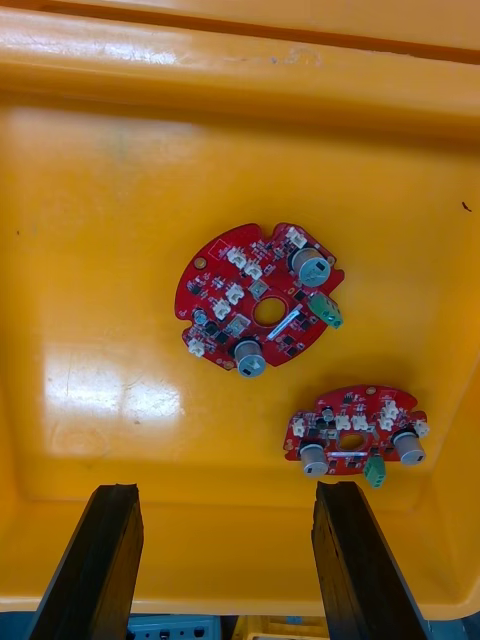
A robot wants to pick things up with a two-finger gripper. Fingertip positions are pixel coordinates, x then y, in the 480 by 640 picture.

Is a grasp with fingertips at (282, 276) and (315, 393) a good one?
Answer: No

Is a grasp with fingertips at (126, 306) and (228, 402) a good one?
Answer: No

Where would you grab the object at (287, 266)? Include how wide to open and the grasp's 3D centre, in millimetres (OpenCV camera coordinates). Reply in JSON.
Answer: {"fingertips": [[158, 307], [300, 354]], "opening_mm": 88, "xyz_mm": [1, 12, 228]}

